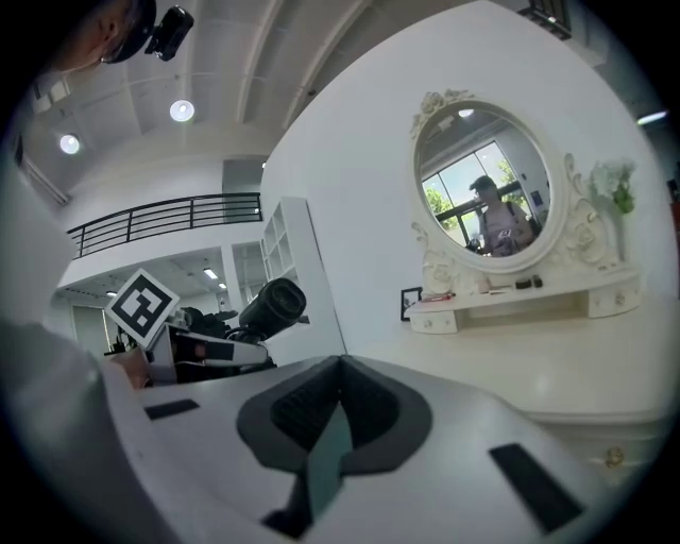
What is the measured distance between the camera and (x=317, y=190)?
1.259 meters

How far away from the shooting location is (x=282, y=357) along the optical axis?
105.4 centimetres

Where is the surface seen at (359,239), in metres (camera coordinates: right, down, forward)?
(0.111, -0.197, 0.956)

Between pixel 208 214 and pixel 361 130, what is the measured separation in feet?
11.489

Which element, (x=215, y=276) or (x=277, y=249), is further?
(x=215, y=276)

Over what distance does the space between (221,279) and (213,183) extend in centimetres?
245.9

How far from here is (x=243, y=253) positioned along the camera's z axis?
323.6 cm

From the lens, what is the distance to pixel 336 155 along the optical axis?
974 millimetres

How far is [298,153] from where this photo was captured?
1459mm

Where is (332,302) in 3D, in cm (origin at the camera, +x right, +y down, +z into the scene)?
(-8.1, 26.1, 136.9)

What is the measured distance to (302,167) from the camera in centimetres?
141.6

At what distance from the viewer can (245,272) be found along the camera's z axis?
11.142ft

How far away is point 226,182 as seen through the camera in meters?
3.225

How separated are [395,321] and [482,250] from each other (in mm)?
551

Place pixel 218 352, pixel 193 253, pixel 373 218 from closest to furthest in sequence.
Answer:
pixel 218 352, pixel 373 218, pixel 193 253

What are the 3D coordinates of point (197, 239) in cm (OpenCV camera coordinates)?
(-275.9, -62.4, 243.2)

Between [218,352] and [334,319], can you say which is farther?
[334,319]

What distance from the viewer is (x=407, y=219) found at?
0.678 meters

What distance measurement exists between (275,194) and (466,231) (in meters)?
2.548

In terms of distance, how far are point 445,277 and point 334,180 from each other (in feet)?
3.126

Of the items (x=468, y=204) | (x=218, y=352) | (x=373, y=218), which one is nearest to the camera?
(x=218, y=352)

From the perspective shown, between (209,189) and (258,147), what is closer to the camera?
(209,189)

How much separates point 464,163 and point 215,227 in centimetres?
366.1
